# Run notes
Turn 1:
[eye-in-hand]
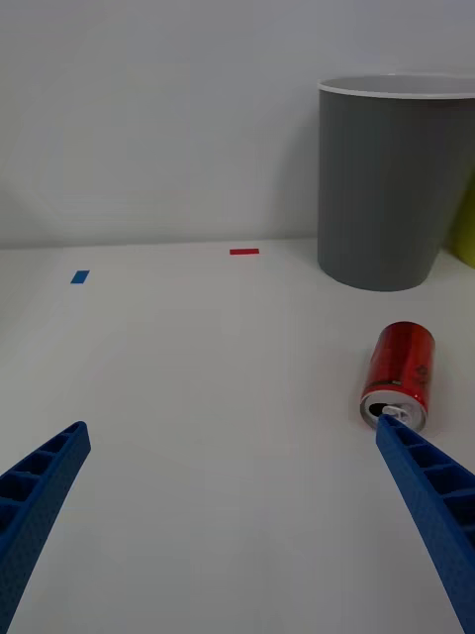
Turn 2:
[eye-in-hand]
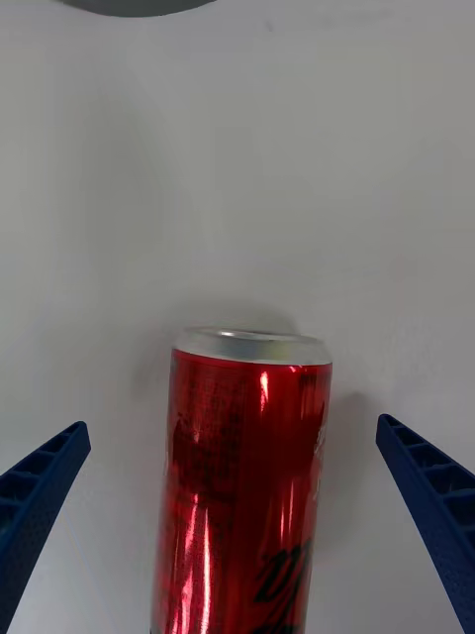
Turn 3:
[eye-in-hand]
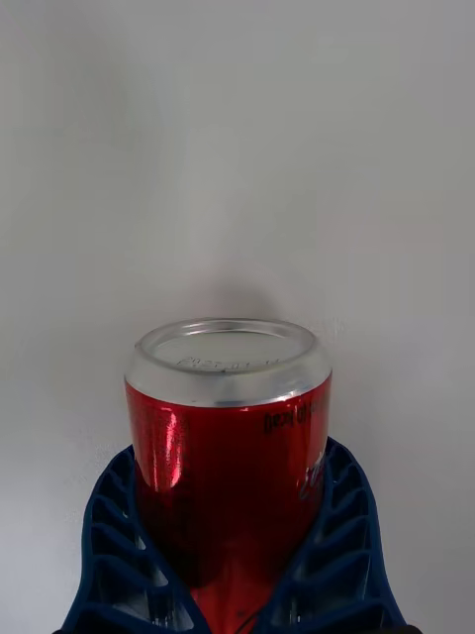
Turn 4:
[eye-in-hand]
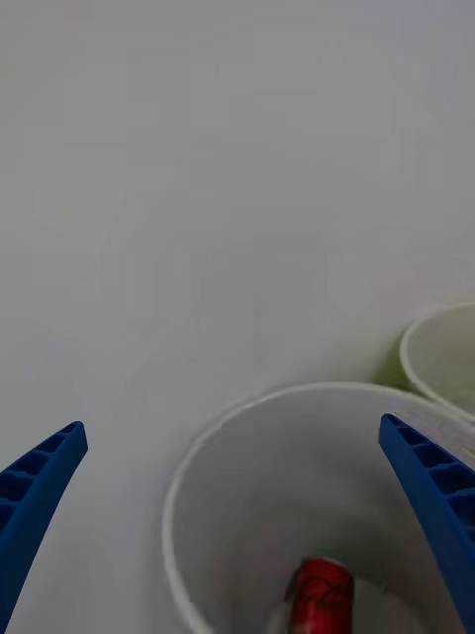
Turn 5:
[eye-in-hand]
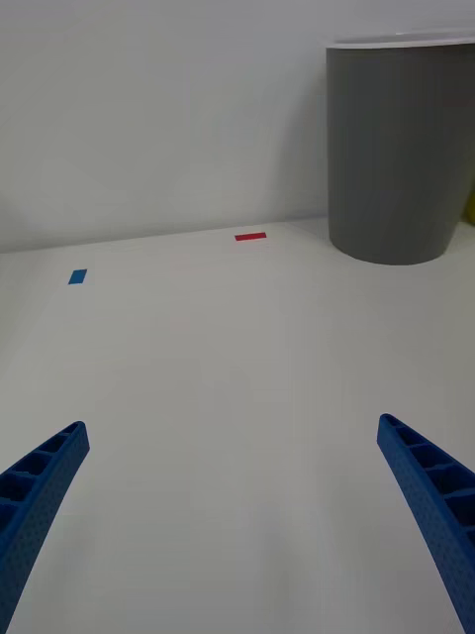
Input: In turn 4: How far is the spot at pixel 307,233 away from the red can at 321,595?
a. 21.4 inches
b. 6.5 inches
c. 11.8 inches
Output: c
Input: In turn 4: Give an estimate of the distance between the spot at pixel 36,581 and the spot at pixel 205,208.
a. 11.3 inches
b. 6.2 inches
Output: a
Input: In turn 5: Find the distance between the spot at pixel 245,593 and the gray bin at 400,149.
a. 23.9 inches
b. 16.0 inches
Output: b
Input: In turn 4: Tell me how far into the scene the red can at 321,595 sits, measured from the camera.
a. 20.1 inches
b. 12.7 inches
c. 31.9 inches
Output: b
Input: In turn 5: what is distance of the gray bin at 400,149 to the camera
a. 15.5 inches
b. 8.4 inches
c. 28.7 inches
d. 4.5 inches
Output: a
